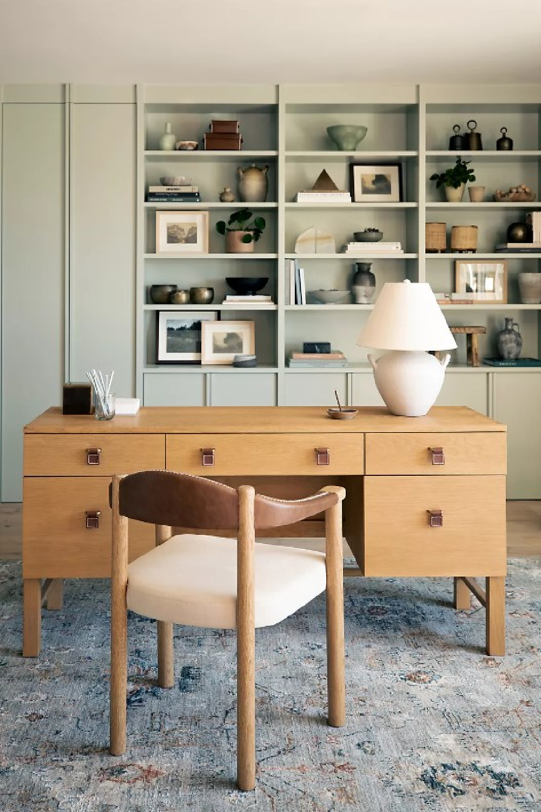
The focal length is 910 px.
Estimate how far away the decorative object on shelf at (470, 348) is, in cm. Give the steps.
Edge pixels: (472, 325), (471, 366)
Real size ≈ 25.5 cm
Size in the image = √((472 − 471)² + (366 − 325)²) = 41 px
Depth = focal length × real size / size in the image = 910 × 25.5 / 41 = 566.0 cm
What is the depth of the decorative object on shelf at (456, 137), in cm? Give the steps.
Edge pixels: (457, 124), (456, 151)
Real size ≈ 16.5 cm
Size in the image = √((457 − 456)² + (151 − 124)²) = 27 px
Depth = focal length × real size / size in the image = 910 × 16.5 / 27 = 556.1 cm
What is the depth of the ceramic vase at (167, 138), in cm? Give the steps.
Edge pixels: (169, 122), (167, 151)
Real size ≈ 17.5 cm
Size in the image = √((169 − 167)² + (151 − 122)²) = 29 px
Depth = focal length × real size / size in the image = 910 × 17.5 / 29 = 549.1 cm
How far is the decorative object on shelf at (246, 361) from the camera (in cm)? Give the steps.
Edge pixels: (232, 361), (256, 361)
Real size ≈ 14.8 cm
Size in the image = 256 − 232 = 24 px
Depth = focal length × real size / size in the image = 910 × 14.8 / 24 = 561.2 cm
